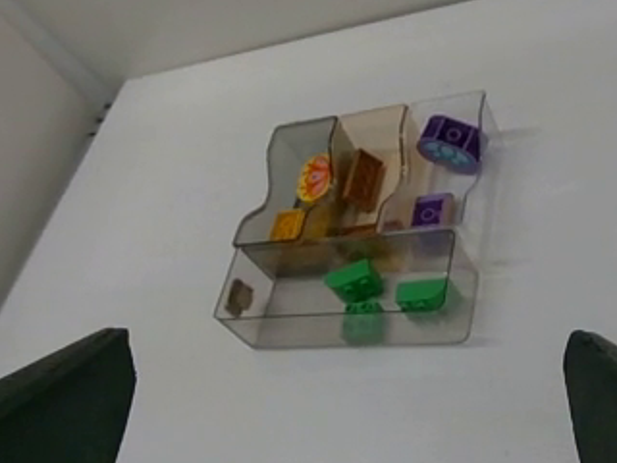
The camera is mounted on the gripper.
From the look of it, the surface at 309,157 is 848 millimeters from the camera.
Of the two, the surface at 515,157 and the surface at 186,137, the one nearest the camera is the surface at 515,157.
How much farther the surface at 110,292 is than the surface at 170,396 from the camera: 150 millimeters.
